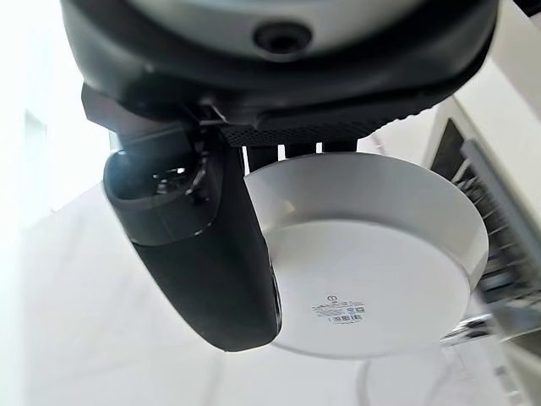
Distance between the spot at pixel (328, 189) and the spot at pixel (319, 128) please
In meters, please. 0.049
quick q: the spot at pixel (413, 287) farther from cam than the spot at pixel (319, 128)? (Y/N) Y
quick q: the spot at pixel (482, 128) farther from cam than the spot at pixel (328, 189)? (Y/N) Y
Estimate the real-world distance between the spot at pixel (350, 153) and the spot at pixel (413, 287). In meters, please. 0.080
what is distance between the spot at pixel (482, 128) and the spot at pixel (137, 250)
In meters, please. 0.231
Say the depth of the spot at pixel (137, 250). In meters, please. 0.062
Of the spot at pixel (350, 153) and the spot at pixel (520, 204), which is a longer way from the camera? spot at pixel (520, 204)
